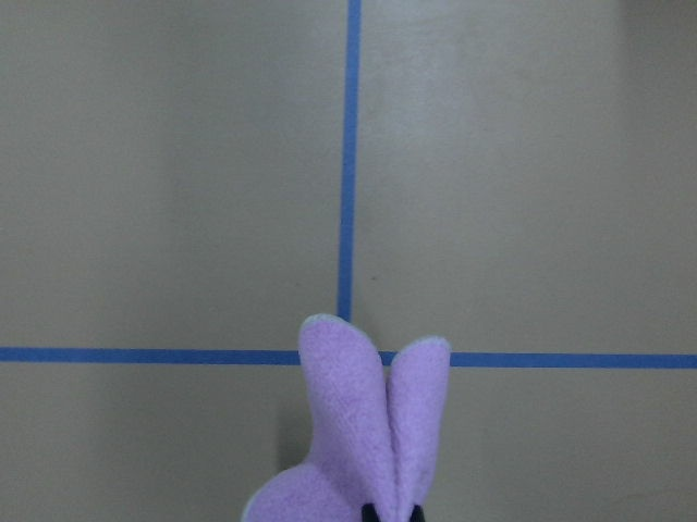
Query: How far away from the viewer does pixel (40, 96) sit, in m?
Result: 0.368
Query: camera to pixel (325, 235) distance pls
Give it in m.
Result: 0.361
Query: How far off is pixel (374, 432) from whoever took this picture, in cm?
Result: 17.6
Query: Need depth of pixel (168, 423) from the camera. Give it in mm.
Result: 345
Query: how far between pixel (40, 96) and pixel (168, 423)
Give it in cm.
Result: 25.5
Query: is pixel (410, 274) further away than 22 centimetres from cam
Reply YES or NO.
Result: YES
